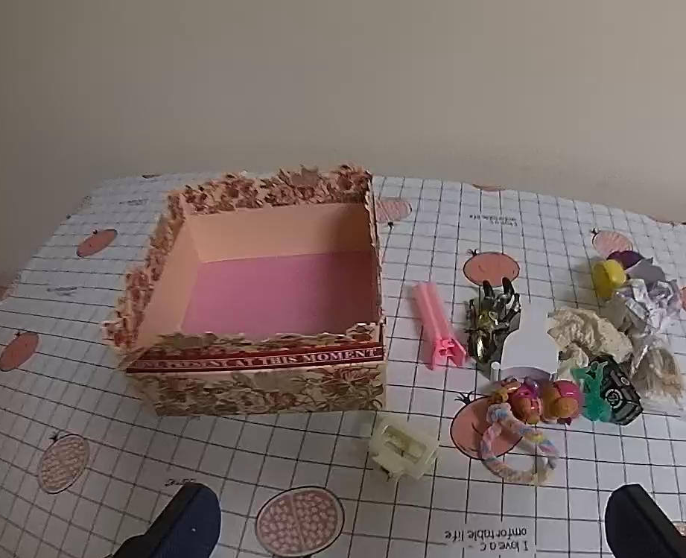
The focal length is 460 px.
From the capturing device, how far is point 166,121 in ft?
2.593

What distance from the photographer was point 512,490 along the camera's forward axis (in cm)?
32.6

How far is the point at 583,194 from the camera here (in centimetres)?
68.8

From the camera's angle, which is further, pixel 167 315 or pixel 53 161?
pixel 53 161

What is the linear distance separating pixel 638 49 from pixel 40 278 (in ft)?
3.124

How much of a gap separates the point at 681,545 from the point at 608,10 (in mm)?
687

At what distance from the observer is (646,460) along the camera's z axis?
0.325 metres

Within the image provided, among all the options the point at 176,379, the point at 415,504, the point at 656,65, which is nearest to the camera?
the point at 415,504

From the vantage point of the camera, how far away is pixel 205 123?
77.9 centimetres

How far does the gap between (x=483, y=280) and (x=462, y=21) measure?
0.384m

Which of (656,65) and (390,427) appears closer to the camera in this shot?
(390,427)

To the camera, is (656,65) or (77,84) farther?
(77,84)

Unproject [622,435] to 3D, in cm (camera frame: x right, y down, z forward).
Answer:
(25.9, 14.0, 34.9)

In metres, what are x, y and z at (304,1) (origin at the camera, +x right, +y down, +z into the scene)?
(-0.073, -0.426, 0.603)

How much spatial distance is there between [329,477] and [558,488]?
19.5cm

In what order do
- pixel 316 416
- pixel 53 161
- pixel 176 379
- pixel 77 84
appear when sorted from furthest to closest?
pixel 53 161 → pixel 77 84 → pixel 316 416 → pixel 176 379

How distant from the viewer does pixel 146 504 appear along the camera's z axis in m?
0.341

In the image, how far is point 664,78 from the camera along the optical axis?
517 millimetres

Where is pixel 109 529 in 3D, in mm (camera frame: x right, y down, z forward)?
(-218, 207, 323)

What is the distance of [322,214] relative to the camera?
529 mm

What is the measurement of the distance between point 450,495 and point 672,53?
676 mm

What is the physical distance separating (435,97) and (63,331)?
2.029ft

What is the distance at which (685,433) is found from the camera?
0.338 meters
